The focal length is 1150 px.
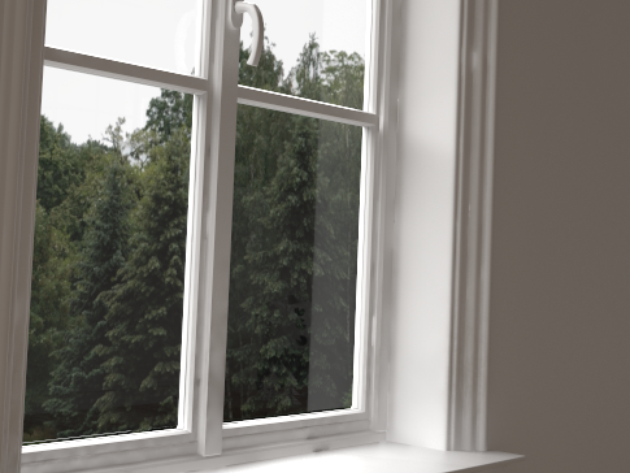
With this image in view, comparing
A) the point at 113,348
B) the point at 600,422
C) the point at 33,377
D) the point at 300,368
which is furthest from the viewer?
the point at 600,422

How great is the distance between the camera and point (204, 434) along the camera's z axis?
1982 mm

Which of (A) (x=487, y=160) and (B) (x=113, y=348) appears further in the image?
(A) (x=487, y=160)

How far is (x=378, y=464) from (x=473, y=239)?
0.51 m

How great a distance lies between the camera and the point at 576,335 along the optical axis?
2702 mm

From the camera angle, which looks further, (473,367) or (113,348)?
(473,367)

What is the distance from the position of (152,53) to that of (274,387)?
2.23 ft

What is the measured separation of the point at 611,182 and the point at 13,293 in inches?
70.3

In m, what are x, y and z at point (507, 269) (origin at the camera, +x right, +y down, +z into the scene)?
(0.40, 0.07, 2.44)

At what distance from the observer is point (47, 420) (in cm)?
175

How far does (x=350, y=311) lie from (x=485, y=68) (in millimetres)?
565

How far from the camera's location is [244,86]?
2074mm

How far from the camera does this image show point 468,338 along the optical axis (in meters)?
2.36

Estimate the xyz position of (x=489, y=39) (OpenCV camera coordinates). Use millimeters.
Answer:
(354, -403, 2376)

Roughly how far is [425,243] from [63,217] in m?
0.87

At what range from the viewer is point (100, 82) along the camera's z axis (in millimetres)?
1815

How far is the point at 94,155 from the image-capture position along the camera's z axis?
1809 mm

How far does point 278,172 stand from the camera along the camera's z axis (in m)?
2.18

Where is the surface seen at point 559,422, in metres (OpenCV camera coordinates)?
(0.54, 0.41, 2.64)

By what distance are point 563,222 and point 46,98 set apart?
1.34 m

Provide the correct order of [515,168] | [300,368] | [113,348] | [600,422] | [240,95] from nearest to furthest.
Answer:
[113,348] → [240,95] → [300,368] → [515,168] → [600,422]

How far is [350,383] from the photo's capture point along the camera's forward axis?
7.78 feet
